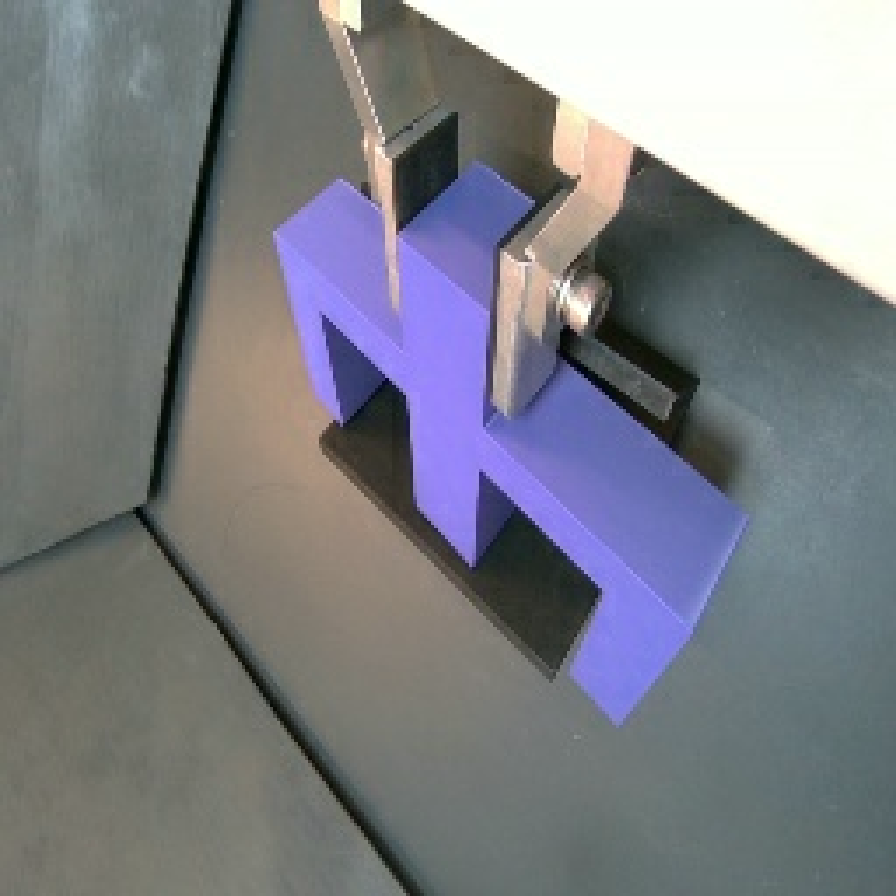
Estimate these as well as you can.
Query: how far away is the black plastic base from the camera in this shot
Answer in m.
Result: 0.201 m
